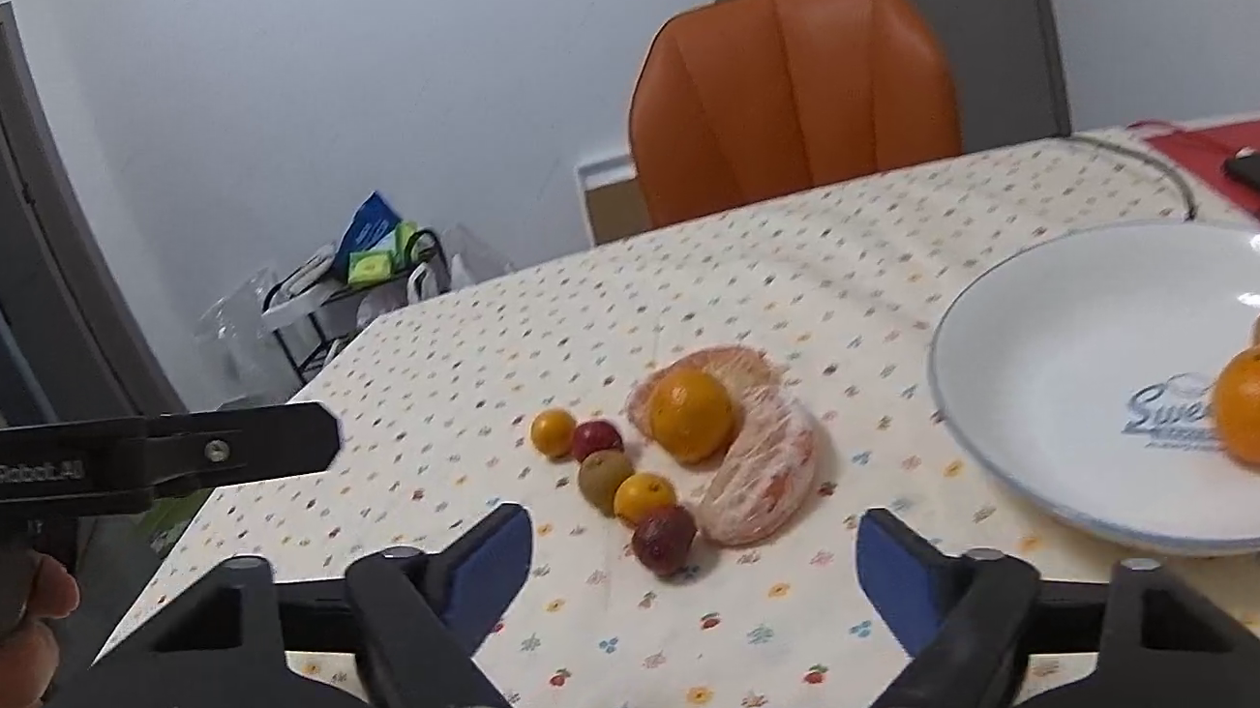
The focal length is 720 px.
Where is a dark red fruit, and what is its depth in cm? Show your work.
Location: (663, 538)
Edges: (646, 566), (687, 511)
Size in the image = sqrt((687 - 646)**2 + (566 - 511)**2) = 69 px
Actual size ~ 2.5 cm
Distance = focal length * actual size / size in the image = 720 * 2.5 / 69 = 26.1 cm
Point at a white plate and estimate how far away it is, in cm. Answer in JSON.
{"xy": [1077, 364], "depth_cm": 27.6}
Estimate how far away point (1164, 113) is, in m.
1.184
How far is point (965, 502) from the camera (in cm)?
23.8
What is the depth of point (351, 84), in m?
1.873
